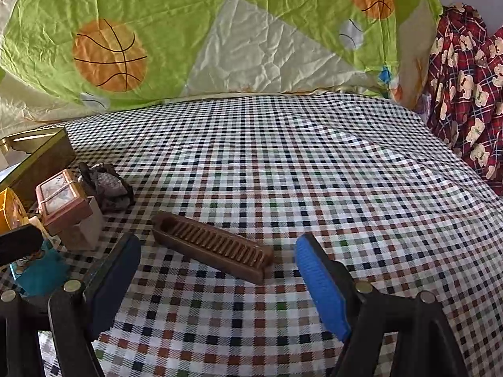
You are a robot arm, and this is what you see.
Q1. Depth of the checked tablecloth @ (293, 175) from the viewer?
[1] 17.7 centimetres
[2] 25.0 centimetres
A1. 2

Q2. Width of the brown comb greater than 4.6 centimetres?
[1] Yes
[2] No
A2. 2

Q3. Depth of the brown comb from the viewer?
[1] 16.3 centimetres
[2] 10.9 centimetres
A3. 1

